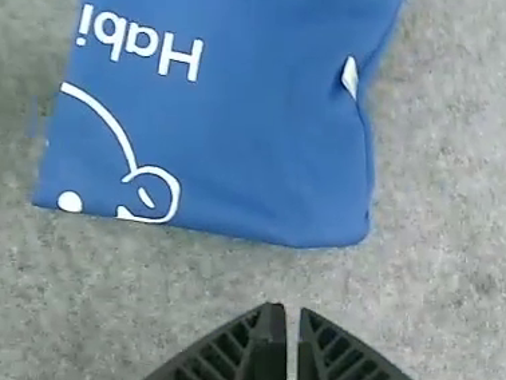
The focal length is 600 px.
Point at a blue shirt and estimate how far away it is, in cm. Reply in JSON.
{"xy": [233, 30], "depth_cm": 28.2}
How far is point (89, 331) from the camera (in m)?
0.281
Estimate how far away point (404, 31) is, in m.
0.331
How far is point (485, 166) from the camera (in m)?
0.344
